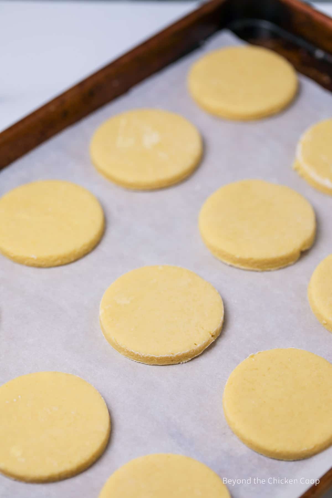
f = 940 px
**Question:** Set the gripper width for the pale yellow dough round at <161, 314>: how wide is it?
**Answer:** 6.2 cm

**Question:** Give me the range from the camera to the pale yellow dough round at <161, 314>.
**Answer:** 47.2 cm

